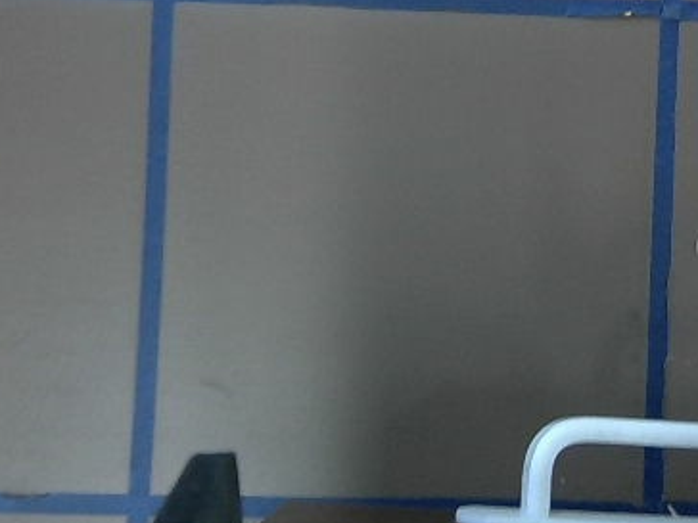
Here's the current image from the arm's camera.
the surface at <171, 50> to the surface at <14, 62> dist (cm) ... 7.4
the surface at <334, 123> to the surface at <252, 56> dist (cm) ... 5.1
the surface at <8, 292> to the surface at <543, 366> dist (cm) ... 25.4
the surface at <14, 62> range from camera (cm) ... 44.1
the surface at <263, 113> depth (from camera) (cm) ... 43.3
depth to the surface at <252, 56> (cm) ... 43.4
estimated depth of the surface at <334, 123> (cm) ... 43.0
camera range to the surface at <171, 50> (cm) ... 43.6
